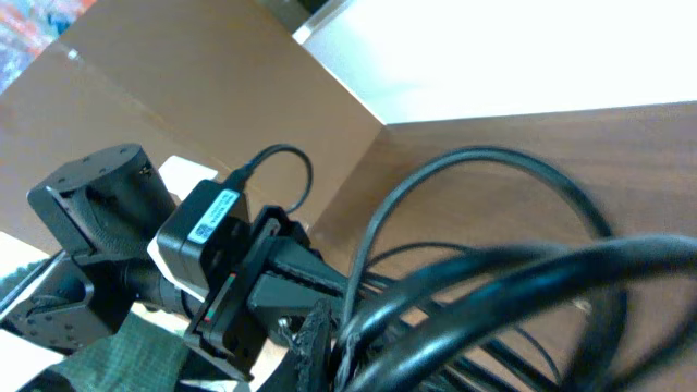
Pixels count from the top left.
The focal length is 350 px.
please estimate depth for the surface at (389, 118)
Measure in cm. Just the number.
110.5
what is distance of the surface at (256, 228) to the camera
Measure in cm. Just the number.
23.3
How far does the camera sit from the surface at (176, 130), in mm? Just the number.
923
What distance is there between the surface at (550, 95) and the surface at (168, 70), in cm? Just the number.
87.2
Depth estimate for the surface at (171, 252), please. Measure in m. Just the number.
0.163
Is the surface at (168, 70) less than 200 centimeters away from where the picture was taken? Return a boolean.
true
